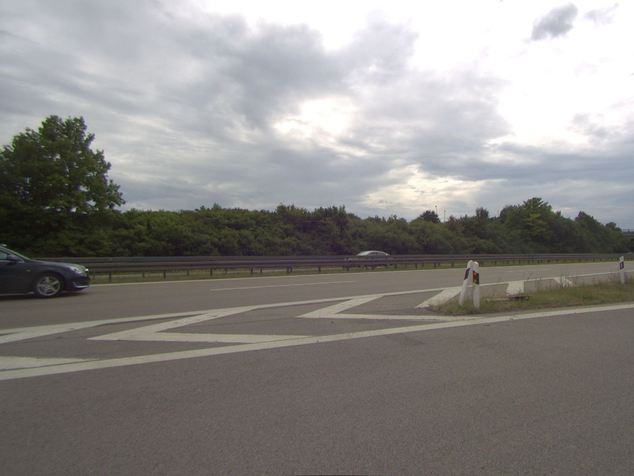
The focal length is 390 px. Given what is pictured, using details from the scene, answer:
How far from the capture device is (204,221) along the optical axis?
135ft

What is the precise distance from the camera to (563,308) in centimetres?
849

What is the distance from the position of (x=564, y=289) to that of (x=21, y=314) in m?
12.6

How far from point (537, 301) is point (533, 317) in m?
1.86

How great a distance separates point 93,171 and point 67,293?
28.3 metres

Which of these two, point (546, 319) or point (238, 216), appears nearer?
point (546, 319)

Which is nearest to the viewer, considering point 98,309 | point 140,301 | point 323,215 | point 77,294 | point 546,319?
point 546,319

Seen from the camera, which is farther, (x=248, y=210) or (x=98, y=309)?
(x=248, y=210)

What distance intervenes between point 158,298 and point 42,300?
102 inches

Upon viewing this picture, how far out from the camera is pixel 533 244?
245 ft

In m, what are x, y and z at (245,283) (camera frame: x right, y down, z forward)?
(-2.49, 1.50, 13.68)

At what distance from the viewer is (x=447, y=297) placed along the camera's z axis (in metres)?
9.29

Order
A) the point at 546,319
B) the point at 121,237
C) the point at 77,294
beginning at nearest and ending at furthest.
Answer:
the point at 546,319 < the point at 77,294 < the point at 121,237

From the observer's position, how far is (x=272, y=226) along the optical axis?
42.6 meters

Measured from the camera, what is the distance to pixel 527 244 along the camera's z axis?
73.3 metres

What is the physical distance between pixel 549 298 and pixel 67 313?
35.5 ft

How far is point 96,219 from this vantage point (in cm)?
3429

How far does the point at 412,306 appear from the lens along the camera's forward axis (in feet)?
28.7

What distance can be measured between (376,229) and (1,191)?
1452 inches

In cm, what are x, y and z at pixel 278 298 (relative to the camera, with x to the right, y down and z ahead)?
(-97, 146, 992)

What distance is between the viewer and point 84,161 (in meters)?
32.8

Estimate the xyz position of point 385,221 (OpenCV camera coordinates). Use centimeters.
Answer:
(1130, -260, 6367)

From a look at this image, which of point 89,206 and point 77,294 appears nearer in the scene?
point 77,294
